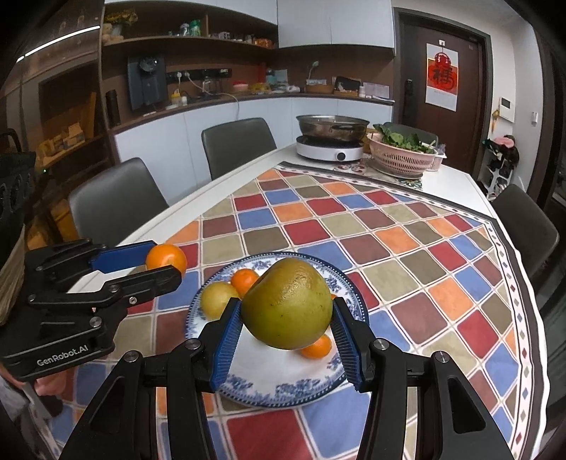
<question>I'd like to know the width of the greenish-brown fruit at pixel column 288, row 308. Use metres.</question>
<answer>0.048</answer>
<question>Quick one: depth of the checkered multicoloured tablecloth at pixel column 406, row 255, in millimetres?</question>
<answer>335</answer>
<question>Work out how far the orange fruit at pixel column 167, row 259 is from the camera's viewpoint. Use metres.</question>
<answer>0.136</answer>
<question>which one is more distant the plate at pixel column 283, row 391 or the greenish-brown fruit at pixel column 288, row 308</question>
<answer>plate</answer>
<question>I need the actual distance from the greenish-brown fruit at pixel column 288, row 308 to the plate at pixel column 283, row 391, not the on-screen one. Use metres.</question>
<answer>0.137</answer>
